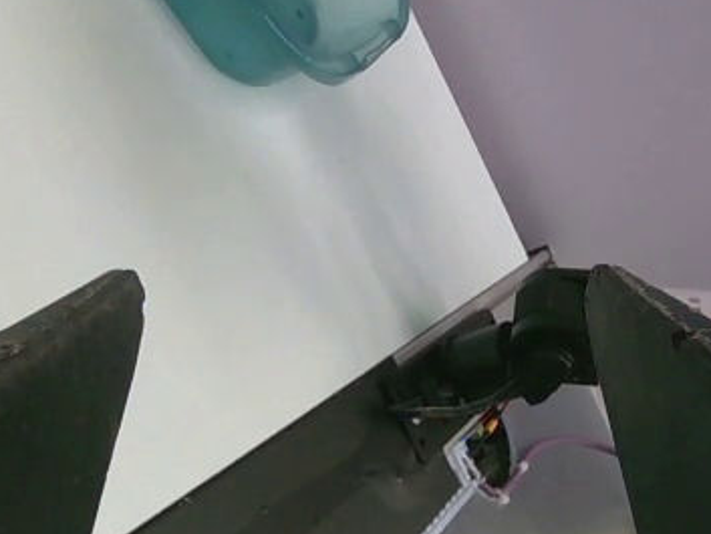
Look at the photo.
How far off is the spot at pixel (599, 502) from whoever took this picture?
~826 mm
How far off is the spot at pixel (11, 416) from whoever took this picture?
~99 mm
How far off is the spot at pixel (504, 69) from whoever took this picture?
~920 mm
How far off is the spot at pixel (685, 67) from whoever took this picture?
~820 mm
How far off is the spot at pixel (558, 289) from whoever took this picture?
~606 mm
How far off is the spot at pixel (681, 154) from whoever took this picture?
~845 mm
